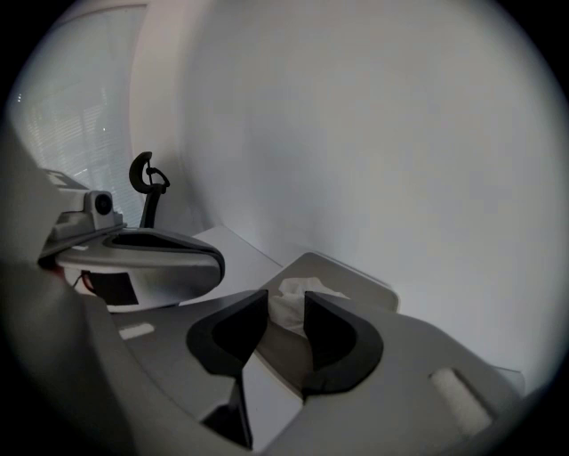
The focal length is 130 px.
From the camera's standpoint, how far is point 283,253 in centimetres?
24.6

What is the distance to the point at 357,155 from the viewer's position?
10.9 centimetres

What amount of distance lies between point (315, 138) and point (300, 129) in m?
0.024

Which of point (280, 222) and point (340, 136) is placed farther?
point (280, 222)

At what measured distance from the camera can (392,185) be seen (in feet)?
0.320

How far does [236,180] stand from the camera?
26.8 centimetres

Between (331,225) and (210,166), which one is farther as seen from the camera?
(210,166)

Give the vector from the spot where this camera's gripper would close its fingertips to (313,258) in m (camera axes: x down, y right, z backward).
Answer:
(-0.010, 0.044, -0.067)

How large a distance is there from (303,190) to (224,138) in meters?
0.228

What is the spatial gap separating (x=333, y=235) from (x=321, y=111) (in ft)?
0.462

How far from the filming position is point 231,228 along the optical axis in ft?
1.257

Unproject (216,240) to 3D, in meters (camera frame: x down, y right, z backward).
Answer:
(0.039, -0.188, -0.342)

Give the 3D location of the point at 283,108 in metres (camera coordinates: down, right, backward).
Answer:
(-0.149, -0.003, -0.136)

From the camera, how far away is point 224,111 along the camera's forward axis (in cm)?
21.4

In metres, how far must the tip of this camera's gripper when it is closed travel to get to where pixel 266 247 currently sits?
0.176

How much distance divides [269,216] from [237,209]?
11.9cm

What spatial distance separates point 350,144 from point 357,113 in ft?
0.100

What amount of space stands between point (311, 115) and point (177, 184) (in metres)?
0.930

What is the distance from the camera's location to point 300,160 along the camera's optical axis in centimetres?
15.2

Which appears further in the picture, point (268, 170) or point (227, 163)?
point (227, 163)

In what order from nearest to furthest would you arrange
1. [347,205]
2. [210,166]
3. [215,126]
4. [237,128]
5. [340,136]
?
[340,136]
[347,205]
[237,128]
[215,126]
[210,166]

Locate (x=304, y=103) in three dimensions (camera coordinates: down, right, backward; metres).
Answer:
(-0.137, 0.021, -0.118)

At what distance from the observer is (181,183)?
703 millimetres

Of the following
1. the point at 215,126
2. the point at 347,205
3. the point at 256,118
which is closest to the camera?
the point at 347,205

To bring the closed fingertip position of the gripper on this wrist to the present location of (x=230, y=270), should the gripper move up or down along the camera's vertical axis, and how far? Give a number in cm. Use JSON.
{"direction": "down", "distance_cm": 3.5}

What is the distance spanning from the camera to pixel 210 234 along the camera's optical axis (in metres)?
0.369

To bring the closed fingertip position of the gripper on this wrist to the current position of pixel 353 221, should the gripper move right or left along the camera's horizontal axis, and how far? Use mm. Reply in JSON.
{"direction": "right", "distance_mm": 81}
